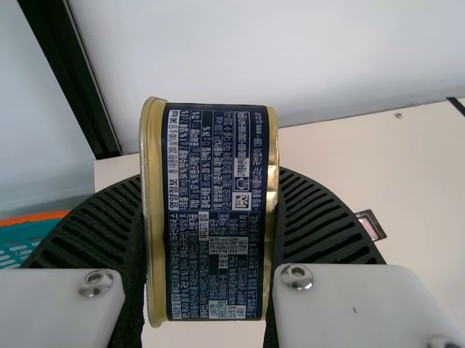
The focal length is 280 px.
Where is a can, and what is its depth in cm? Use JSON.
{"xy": [214, 210], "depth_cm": 10.0}
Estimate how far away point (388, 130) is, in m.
0.576
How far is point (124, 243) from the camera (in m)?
0.085
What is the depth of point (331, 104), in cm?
61.3
